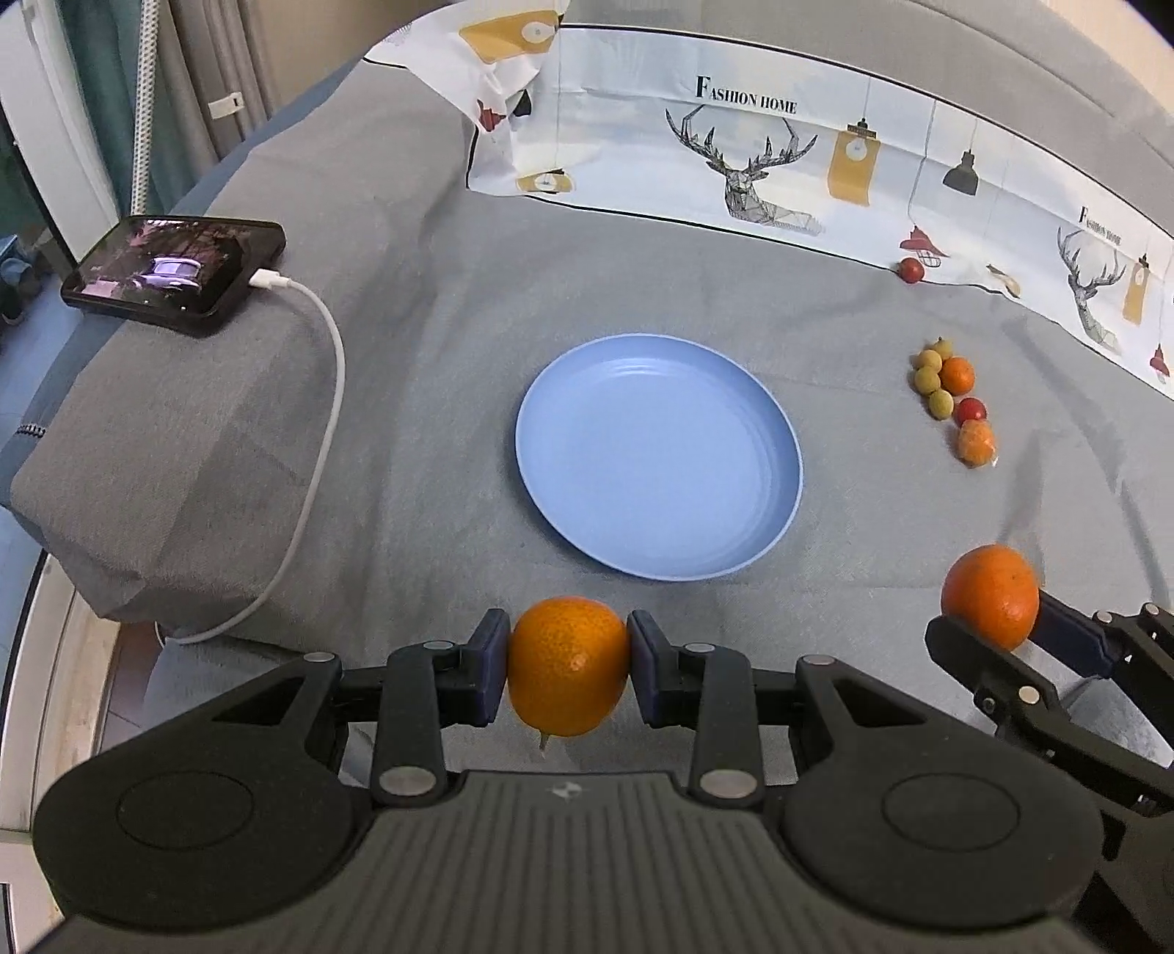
- Before I do anything, I need to know how wide the blue plate at column 763, row 505 is. Give it in inches. Reply in plain English.
- Something like 7.7 in.
- distance camera the white cloth at column 771, row 139
Give it in inches. Reply in plain English.
- The camera is 21.3 in from the white cloth at column 771, row 139.
